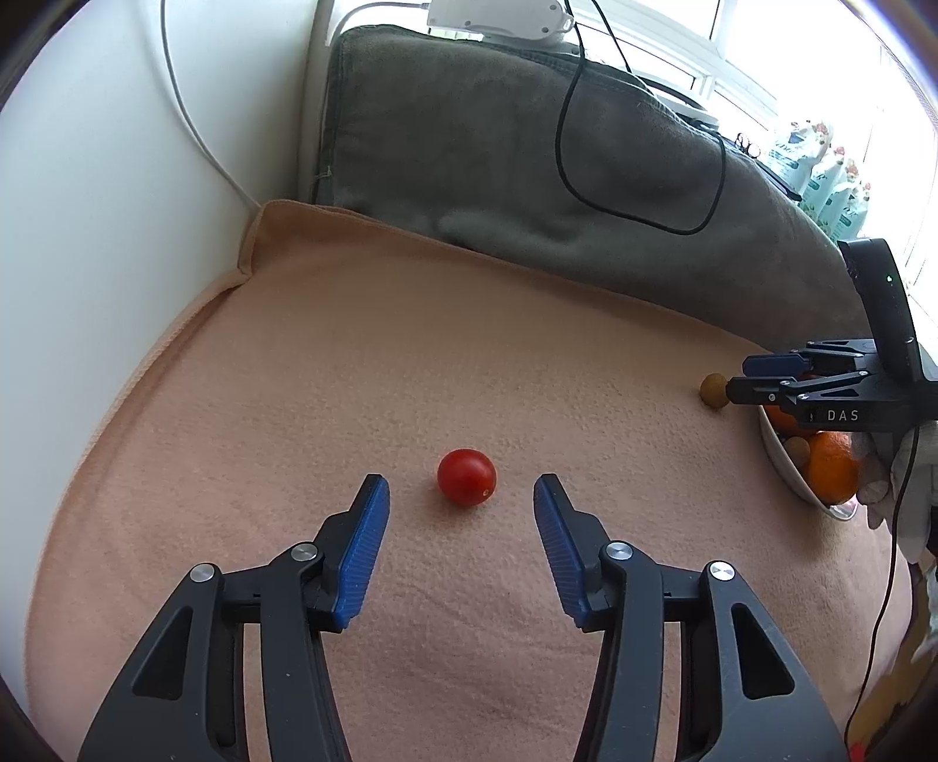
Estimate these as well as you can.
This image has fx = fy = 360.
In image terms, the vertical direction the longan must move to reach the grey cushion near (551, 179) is up.
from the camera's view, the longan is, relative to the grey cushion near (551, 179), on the right.
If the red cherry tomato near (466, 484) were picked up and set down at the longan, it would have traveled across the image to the right.
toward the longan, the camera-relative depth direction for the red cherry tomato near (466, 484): farther
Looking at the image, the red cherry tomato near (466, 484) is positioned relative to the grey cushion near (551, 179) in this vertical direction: down.
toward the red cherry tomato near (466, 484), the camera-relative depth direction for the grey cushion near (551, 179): closer
